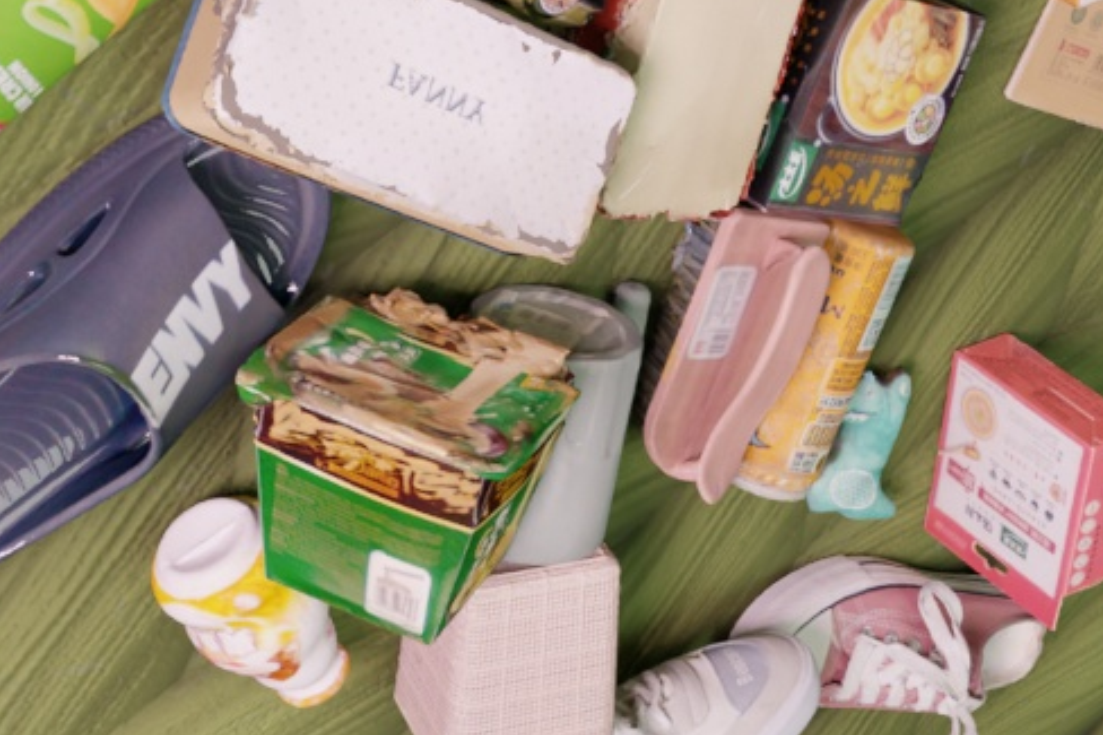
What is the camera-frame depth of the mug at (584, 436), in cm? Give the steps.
Edge pixels: (546, 285), (553, 566)
Physical size across the line of sight ≈ 13.0 cm
Size in pixels = √((553 - 546)² + (566 - 285)²) = 281 px
Focal length ≈ 2070 px
Distance = focal length × physical size / size in pixels = 2070 × 13.0 / 281 = 95.8 cm
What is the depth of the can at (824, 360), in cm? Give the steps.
Edge pixels: (875, 225), (776, 501)
Physical size across the line of sight ≈ 14.8 cm
Size in pixels = √((875 - 776)² + (501 - 225)²) = 293 px
Distance = focal length × physical size / size in pixels = 2070 × 14.8 / 293 = 104.6 cm
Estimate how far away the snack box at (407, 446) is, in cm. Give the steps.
Edge pixels: (439, 306), (317, 599)
Physical size across the line of sight ≈ 13.1 cm
Size in pixels = √((439 - 317)² + (599 - 306)²) = 317 px
Distance = focal length × physical size / size in pixels = 2070 × 13.1 / 317 = 85.5 cm
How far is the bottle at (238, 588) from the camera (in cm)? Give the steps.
Edge pixels: (179, 514), (316, 705)
Physical size across the line of sight ≈ 10.3 cm
Size in pixels = √((316 - 179)² + (705 - 514)²) = 235 px
Distance = focal length × physical size / size in pixels = 2070 × 10.3 / 235 = 90.7 cm
